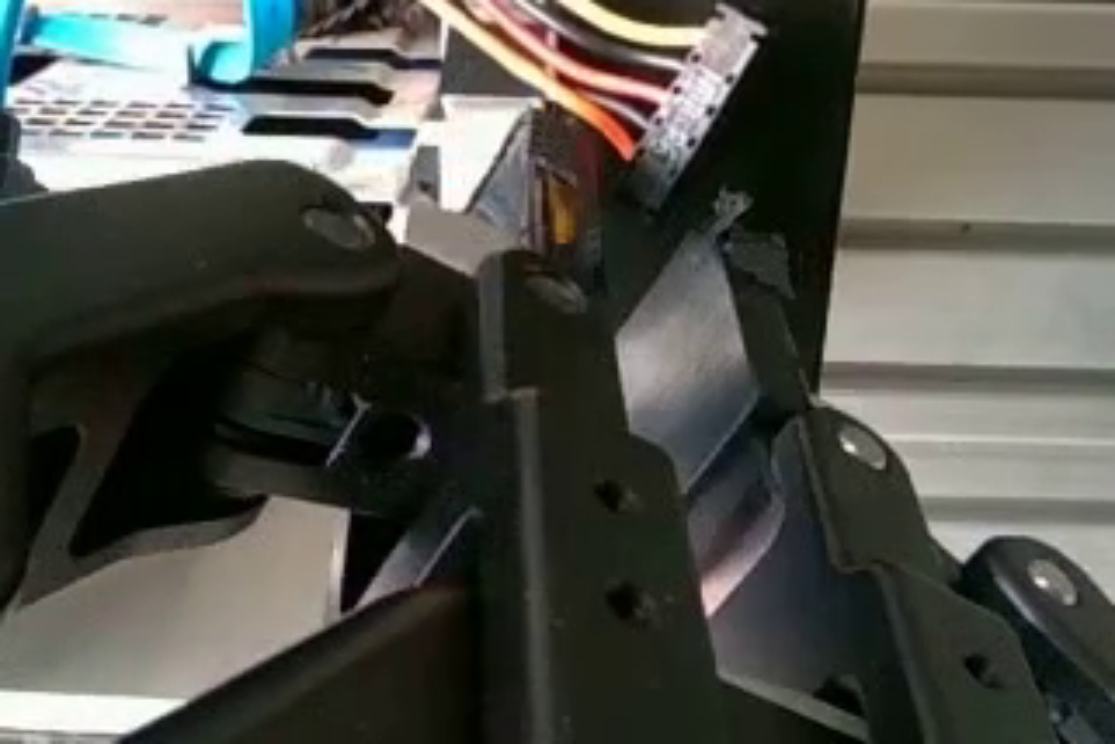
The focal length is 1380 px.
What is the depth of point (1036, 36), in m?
0.330
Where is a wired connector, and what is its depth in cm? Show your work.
Position in the image: (724, 50)
Edge pixels: (638, 199), (743, 15)
Apparent size = sqrt((743 - 638)**2 + (199 - 15)**2) = 212 px
True size ~ 2.2 cm
Distance = focal length * true size / apparent size = 1380 * 2.2 / 212 = 14.3 cm
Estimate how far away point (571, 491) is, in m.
0.093
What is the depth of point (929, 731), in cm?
8.8
